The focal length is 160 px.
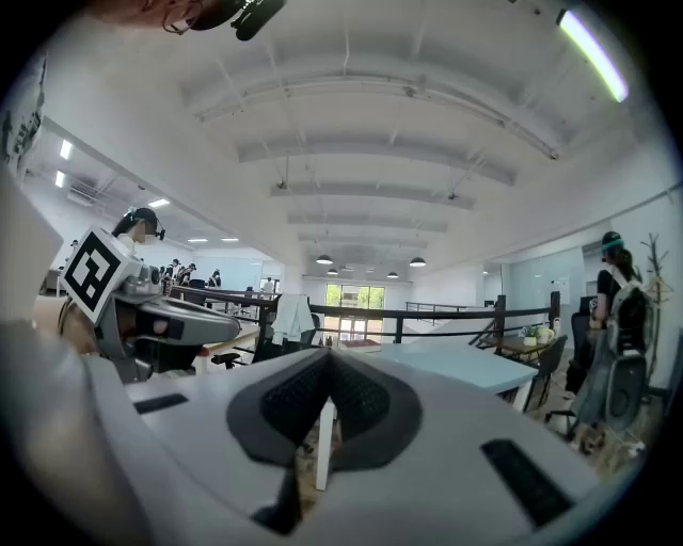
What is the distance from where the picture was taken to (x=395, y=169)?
305.7cm

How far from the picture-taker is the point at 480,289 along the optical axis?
3837 millimetres

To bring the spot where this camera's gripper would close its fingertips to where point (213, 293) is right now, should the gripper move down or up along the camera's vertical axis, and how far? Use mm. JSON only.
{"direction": "down", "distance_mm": 223}

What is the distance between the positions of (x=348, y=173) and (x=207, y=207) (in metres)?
2.96

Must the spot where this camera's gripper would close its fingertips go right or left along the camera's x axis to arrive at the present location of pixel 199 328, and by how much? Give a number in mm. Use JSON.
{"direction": "left", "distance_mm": 112}

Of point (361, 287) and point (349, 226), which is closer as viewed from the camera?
point (349, 226)

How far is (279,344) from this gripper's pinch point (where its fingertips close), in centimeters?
128.8

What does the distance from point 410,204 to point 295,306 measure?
4.39 m

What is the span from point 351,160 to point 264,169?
1854 millimetres

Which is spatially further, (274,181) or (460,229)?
(460,229)

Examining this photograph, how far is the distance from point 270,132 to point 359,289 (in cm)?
597.5

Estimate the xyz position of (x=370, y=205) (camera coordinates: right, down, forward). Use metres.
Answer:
(1.006, -1.934, 4.486)

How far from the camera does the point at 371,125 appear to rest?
2058mm

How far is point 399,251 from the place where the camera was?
21.956ft

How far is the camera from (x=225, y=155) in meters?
2.22

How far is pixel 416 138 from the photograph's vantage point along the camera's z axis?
2.15m

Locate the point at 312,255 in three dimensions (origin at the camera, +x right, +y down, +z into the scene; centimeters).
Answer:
(-107.2, -68.8, 700.5)

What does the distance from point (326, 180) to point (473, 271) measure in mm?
5063

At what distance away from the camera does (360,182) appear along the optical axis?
3673 millimetres

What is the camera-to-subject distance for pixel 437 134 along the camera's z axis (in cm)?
197.6

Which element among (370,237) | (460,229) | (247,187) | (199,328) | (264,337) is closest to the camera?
(199,328)

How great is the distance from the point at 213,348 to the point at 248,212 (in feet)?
11.01

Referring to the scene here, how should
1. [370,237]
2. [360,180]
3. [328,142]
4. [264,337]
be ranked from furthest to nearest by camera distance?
[370,237] > [360,180] > [328,142] > [264,337]

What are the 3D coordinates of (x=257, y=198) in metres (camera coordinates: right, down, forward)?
(-1.920, -1.763, 3.519)

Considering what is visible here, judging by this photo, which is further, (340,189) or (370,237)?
(370,237)

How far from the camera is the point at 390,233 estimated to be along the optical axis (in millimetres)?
5727

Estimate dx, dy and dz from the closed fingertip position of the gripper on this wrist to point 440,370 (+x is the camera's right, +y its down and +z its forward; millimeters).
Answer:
(570, 489, 599)
